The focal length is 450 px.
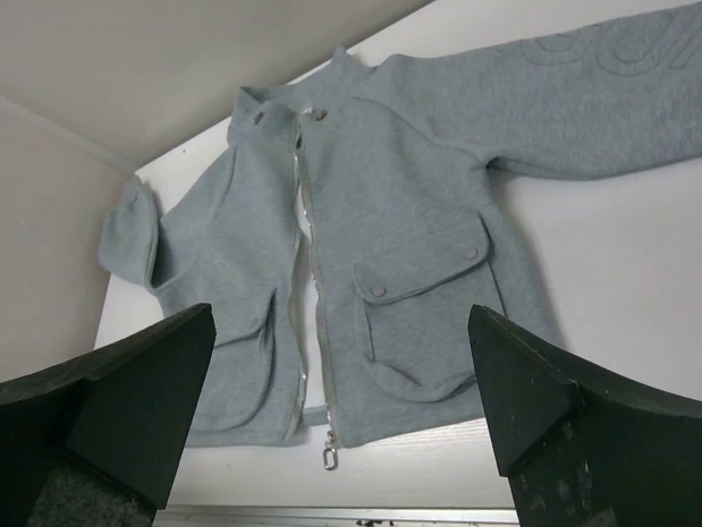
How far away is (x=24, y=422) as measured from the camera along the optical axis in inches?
2.61

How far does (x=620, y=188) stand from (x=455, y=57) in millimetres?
302

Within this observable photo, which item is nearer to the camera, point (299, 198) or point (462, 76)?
point (462, 76)

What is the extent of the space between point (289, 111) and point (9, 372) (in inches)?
26.60

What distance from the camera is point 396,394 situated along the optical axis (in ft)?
1.558

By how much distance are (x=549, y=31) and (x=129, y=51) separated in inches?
27.49

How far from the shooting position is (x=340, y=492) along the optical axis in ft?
1.587

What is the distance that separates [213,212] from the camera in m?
0.781

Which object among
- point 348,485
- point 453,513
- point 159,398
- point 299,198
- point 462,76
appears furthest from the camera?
point 299,198

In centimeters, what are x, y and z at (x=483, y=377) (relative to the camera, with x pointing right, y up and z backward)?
(4.0, -3.4, -13.3)

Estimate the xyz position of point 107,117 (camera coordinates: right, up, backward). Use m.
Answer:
(-0.521, 0.313, -0.946)

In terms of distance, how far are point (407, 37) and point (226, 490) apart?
700mm

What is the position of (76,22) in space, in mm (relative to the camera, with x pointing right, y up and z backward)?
(-458, 403, -736)

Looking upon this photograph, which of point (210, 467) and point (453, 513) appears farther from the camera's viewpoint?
point (210, 467)

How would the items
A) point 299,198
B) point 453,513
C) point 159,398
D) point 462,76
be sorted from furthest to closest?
point 299,198 → point 462,76 → point 453,513 → point 159,398

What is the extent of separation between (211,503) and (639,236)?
58.6 cm

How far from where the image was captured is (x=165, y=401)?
0.371 ft

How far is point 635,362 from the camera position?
1.233ft

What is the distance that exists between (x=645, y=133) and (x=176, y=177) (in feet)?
2.706

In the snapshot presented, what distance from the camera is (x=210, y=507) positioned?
0.575 m

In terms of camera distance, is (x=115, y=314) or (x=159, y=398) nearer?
(x=159, y=398)

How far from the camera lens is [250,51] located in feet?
2.633

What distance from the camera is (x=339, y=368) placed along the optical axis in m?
0.533
